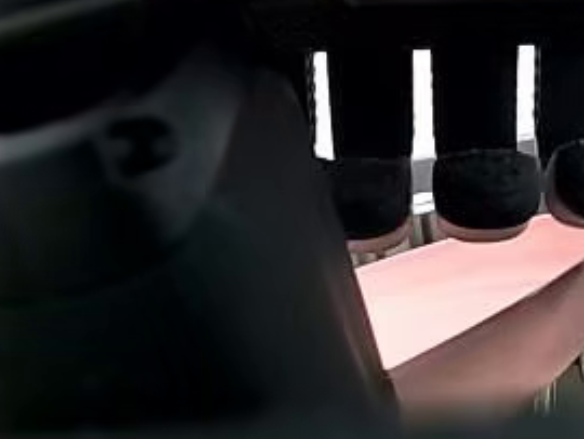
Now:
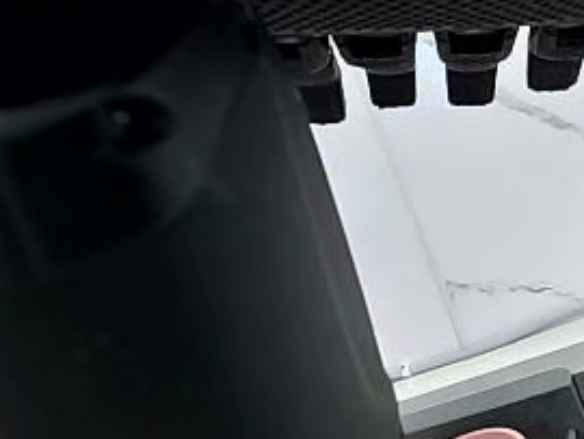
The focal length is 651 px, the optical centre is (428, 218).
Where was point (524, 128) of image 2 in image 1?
out of view
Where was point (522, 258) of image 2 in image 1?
hidden
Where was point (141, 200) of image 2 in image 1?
on the gripper
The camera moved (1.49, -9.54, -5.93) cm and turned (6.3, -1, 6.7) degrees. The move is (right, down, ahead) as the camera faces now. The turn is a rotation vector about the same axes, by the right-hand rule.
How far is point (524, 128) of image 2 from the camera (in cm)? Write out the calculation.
In image 1: out of view, so can't triangulate
Depth by eye ≈ 51.1 cm
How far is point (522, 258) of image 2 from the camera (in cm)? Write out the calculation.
In image 1: hidden, so can't triangulate
Depth by eye ≈ 51.4 cm
